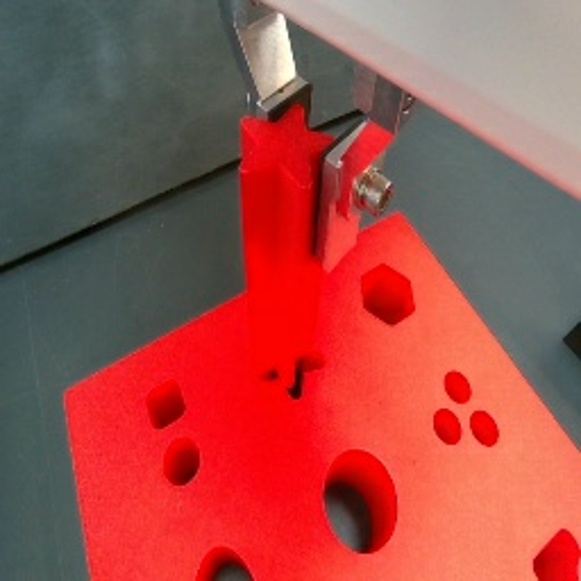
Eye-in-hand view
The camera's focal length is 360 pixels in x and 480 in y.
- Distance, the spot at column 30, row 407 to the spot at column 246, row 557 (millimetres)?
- 171 millimetres
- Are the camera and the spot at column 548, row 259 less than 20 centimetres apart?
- no
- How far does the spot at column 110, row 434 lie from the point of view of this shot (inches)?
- 7.0 inches
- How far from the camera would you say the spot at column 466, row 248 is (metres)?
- 0.312 metres
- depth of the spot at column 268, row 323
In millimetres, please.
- 160 millimetres
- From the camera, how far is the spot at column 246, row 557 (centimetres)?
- 15.7 centimetres
